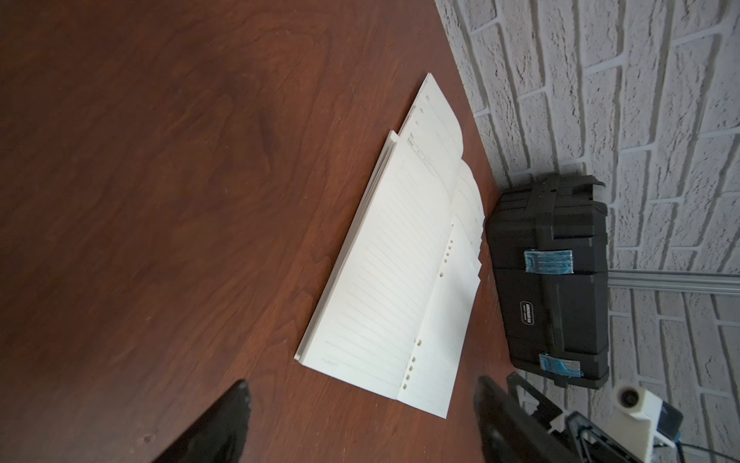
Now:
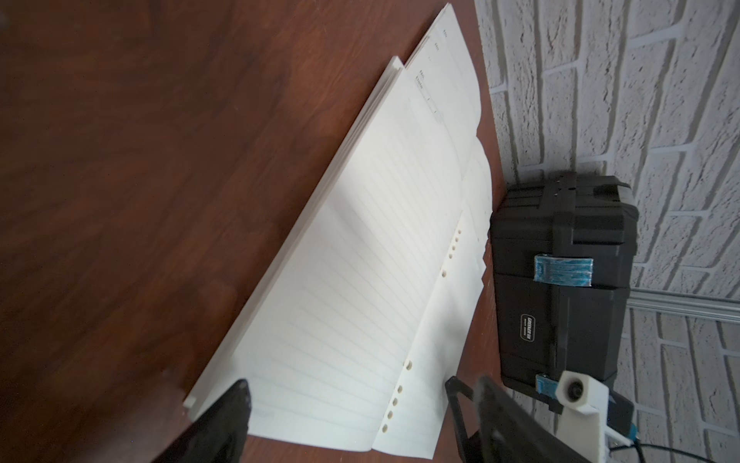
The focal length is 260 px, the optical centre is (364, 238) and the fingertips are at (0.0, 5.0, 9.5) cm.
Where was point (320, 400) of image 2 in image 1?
[363, 360]
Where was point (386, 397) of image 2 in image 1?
[404, 363]
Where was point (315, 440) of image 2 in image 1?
[363, 385]
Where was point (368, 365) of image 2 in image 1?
[390, 340]
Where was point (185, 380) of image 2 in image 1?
[293, 345]
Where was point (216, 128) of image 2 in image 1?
[297, 211]
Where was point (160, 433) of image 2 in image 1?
[285, 372]
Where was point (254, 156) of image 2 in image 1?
[315, 221]
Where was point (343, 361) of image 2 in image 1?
[375, 337]
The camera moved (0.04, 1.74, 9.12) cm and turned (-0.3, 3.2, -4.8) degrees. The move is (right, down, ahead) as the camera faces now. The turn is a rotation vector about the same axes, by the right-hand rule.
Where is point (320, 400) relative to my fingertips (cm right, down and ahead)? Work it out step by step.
In image 1: (363, 360)
Lens distortion: small
Corrected for the turn = (363, 360) rotated by (0.3, -3.2, 4.8) degrees = (338, 358)
Disparity in y = 358 - 400 = -42 px
Pixels from centre = 358 - 238 = 120 px
Depth = (focal length * move down - pixels from centre * move ahead) / disparity = (260 * 1.74 - 120 * 9.12) / (-42) = (452.4 - 1094.4) / (-42) = -642 / (-42) = 15.3 cm
Right of the camera ~ -2.6 cm
Down from the camera ~ 9.0 cm
From the fingertips = (right, down, depth) - fingertips = (-2.6, 9.0, 15.3) - (0.0, 5.0, 9.5) = (-2.6, 4.0, 5.8) cm
Is that point where the fingertips would close? no
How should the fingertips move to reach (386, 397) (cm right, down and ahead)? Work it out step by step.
In image 1: (404, 363)
Lens distortion: small
Corrected for the turn = (404, 363) rotated by (0.3, -3.2, 4.8) degrees = (379, 363)
Disparity in y = 363 - 397 = -34 px
Pixels from centre = 363 - 238 = 125 px
Depth = (focal length * move down - pixels from centre * move ahead) / disparity = (260 * 1.74 - 125 * 9.12) / (-34) = (452.4 - 1140) / (-34) = -687.6 / (-34) = 20.2 cm
Right of the camera ~ 1.8 cm
Down from the camera ~ 11.6 cm
From the fingertips = (right, down, depth) - fingertips = (1.8, 11.6, 20.2) - (0.0, 5.0, 9.5) = (1.8, 6.6, 10.7) cm
Is that point where the fingertips would close? no
